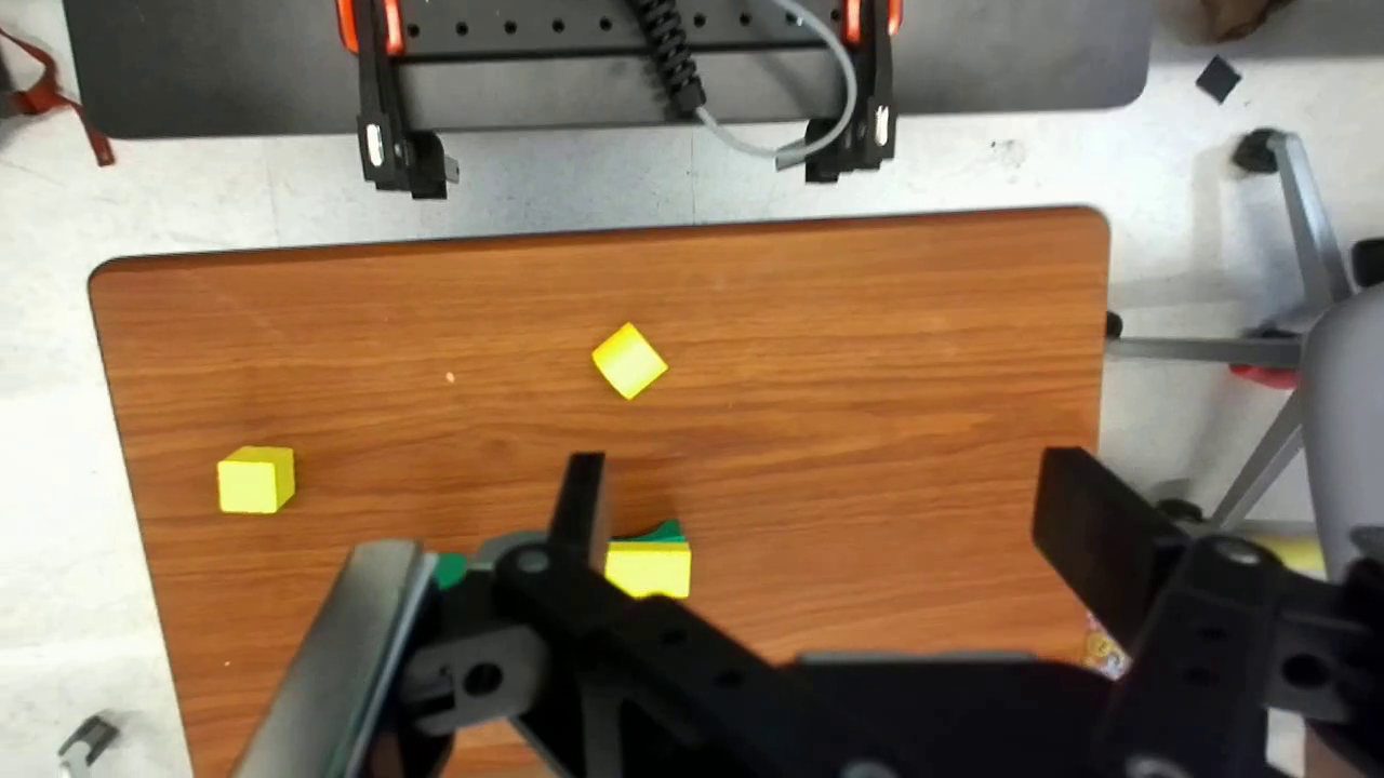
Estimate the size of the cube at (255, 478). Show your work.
True span ≈ 3.6 cm
Edge pixels: (255, 446), (255, 513)
Apparent span = 513 − 446 = 67 px
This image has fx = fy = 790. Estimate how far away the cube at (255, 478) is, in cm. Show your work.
Distance = focal length × true span / apparent span = 790 × 3.6 / 67 = 42.4 cm
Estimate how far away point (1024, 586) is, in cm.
53.6
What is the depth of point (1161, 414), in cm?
137.2
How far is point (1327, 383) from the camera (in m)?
0.889
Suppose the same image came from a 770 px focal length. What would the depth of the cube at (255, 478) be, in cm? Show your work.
Distance = focal length × true span / apparent span = 770 × 3.6 / 67 = 41.4 cm
